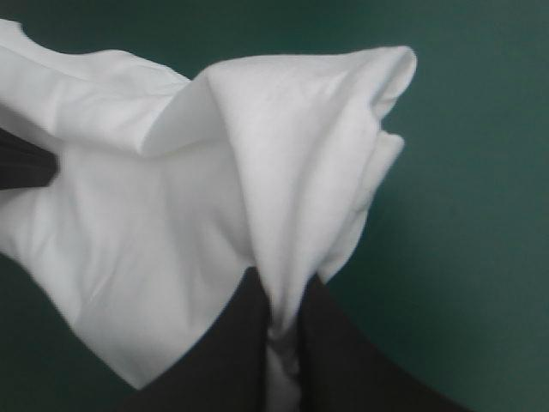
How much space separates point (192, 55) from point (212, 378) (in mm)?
261

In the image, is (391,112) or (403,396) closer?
(403,396)

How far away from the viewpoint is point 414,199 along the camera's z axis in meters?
0.238

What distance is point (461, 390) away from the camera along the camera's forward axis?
0.217 m

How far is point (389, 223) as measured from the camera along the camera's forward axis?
239 mm

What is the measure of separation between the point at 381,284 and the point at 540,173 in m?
0.101

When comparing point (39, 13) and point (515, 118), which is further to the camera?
point (39, 13)

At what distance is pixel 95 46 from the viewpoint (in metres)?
0.319

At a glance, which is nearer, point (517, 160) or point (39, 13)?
point (517, 160)

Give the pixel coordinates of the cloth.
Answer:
(172, 232)

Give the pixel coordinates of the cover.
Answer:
[292,146]

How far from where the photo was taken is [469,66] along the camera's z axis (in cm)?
24.1

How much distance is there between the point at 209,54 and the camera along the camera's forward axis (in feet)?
0.954

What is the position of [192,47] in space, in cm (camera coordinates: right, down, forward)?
(-5.6, -9.6, 29.5)

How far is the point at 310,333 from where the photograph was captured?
84 mm

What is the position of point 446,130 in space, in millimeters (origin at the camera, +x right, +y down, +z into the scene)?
(97, -32, 239)

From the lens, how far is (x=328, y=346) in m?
0.079

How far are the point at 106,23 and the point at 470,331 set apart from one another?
1.034ft

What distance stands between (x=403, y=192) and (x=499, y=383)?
0.347 ft
